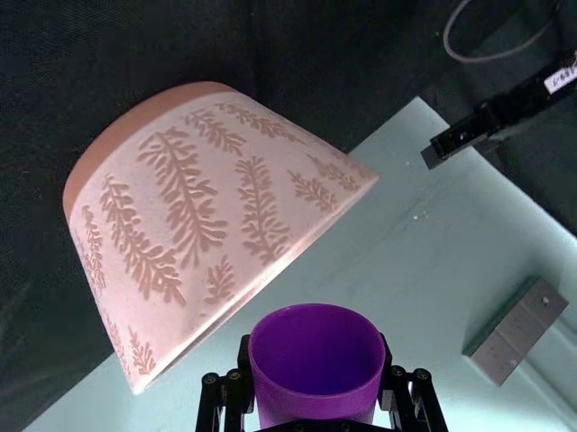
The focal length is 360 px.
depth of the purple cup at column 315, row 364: 16 cm
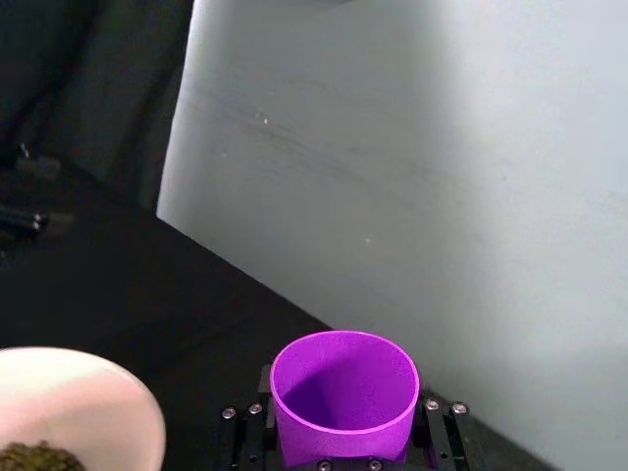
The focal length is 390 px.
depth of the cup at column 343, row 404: 17 cm
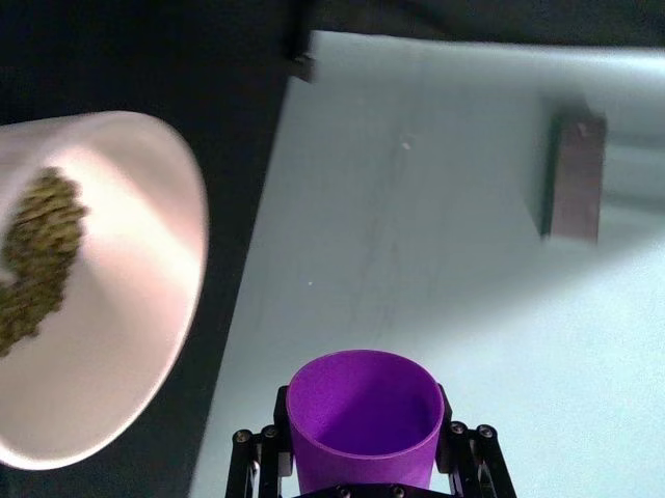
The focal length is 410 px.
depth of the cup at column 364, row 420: 16 cm
